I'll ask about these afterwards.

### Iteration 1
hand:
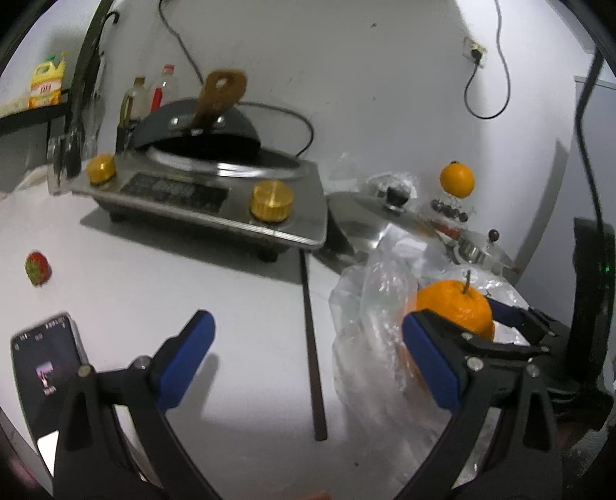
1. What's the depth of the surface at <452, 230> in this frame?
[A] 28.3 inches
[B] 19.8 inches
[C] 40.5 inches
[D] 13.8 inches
B

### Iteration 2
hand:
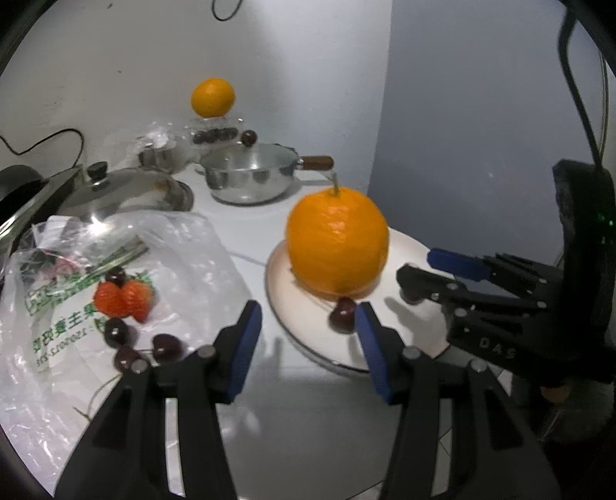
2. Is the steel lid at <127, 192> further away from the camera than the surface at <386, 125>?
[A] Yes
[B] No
B

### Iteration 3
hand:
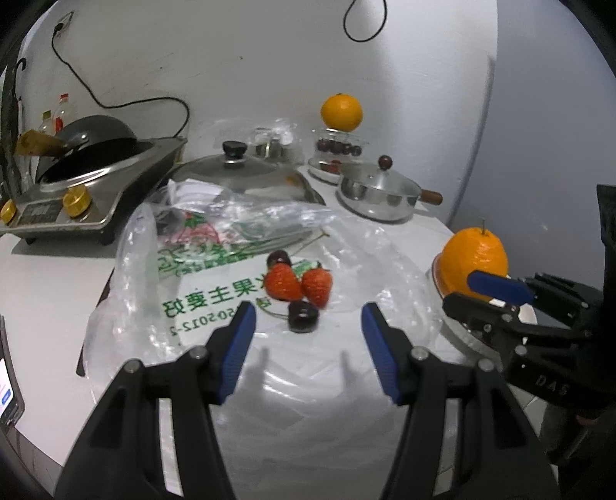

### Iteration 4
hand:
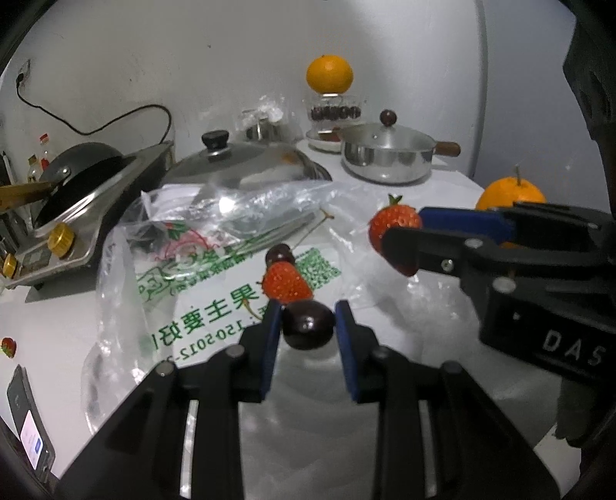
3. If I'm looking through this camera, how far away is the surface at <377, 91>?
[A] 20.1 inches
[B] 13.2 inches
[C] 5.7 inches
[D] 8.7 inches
A

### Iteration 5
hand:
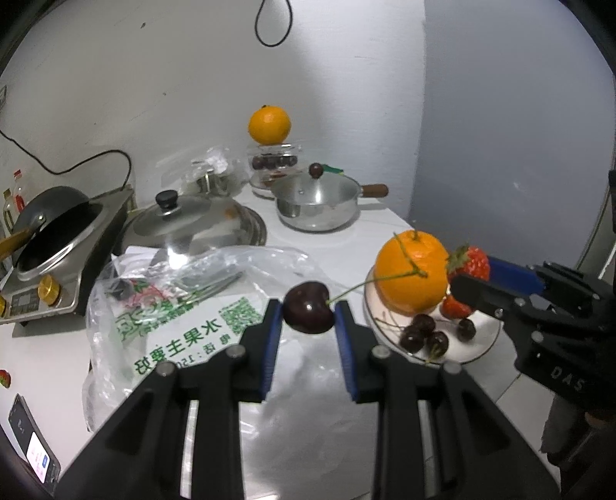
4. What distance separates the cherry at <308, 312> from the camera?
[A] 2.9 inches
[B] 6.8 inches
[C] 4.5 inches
C
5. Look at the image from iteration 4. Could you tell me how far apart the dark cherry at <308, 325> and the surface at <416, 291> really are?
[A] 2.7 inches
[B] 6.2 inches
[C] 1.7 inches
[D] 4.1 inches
D
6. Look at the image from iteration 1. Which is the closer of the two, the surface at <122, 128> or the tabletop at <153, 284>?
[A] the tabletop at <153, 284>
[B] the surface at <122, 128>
A
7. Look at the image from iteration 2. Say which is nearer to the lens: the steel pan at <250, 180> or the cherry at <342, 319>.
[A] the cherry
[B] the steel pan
A
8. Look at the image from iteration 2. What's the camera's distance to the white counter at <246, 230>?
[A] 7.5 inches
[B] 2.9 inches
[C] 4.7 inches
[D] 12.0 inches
D
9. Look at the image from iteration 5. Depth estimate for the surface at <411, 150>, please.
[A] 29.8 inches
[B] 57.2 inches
A
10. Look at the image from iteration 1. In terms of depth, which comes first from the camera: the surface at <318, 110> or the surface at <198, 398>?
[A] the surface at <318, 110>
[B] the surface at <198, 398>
B
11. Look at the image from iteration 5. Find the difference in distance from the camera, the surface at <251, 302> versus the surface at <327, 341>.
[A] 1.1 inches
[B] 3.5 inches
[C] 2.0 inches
C
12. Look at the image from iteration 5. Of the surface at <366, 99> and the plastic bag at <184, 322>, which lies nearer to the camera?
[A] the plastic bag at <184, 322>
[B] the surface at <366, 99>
A
